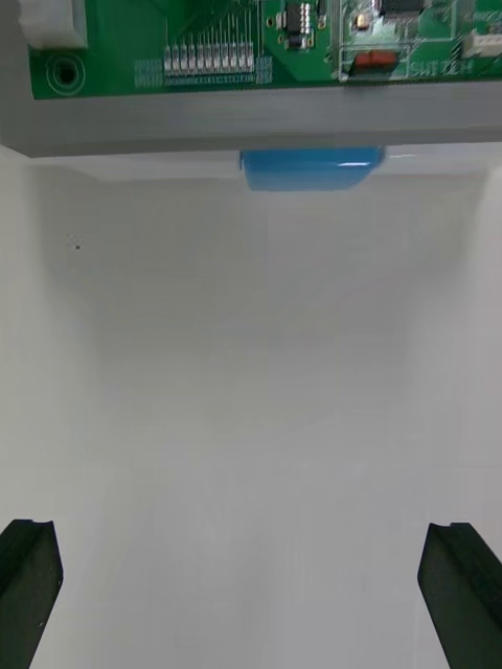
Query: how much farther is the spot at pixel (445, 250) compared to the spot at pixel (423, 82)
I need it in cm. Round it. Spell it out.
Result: Fifteen centimetres.
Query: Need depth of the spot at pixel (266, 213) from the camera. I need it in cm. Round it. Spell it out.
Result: Twenty-five centimetres.
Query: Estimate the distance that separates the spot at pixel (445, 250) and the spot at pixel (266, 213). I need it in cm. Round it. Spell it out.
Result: Eleven centimetres.
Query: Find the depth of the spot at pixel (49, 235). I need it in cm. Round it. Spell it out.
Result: Twenty-six centimetres.
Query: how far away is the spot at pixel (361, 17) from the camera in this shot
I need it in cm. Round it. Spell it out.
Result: Ten centimetres.
